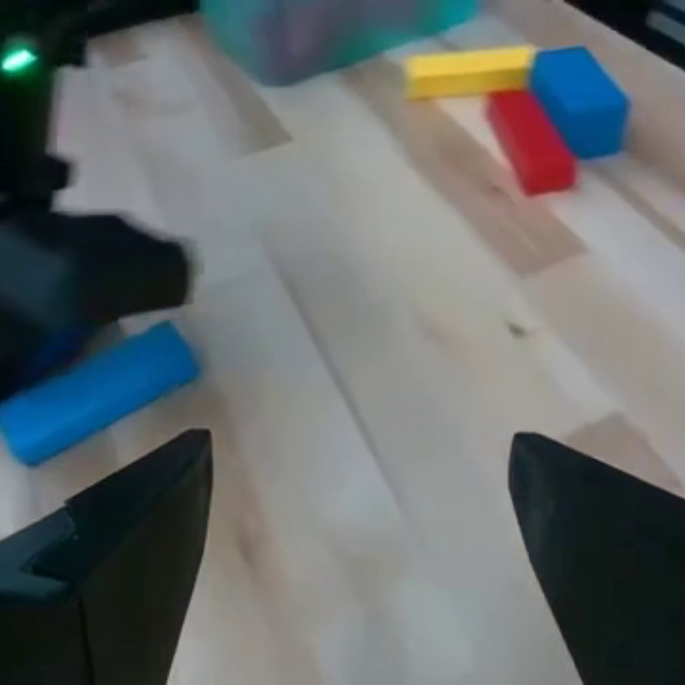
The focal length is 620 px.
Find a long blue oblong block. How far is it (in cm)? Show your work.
Position in the image: (130, 377)
Endpoints: (7, 441), (186, 344)
Size in pixels = sqrt((186 - 7)^2 + (441 - 344)^2) = 204 px
Actual size: about 7.5 cm
Distance from the camera = focal length * actual size / size in pixels = 620 * 7.5 / 204 = 22.8 cm
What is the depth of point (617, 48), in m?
0.383
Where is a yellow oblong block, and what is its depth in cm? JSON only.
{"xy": [446, 75], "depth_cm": 35.8}
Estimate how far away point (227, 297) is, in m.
0.281
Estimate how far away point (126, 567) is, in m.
0.067
